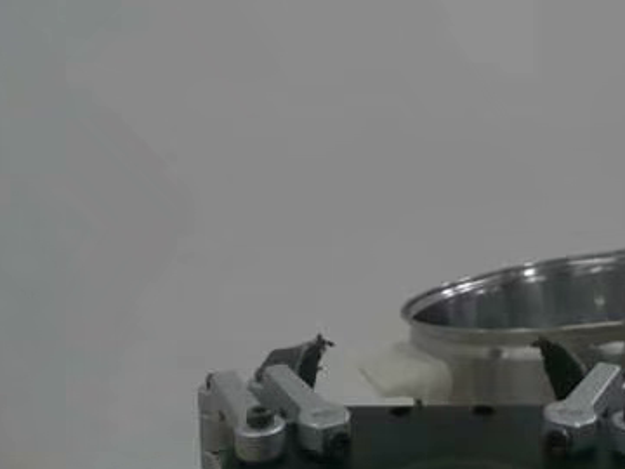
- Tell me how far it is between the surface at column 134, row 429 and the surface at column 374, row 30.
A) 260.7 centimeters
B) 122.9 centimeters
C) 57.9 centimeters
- C) 57.9 centimeters
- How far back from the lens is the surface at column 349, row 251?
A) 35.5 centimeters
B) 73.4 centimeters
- B) 73.4 centimeters
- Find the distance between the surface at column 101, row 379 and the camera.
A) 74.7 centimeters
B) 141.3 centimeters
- A) 74.7 centimeters
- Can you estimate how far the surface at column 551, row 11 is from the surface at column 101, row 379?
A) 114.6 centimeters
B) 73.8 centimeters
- B) 73.8 centimeters
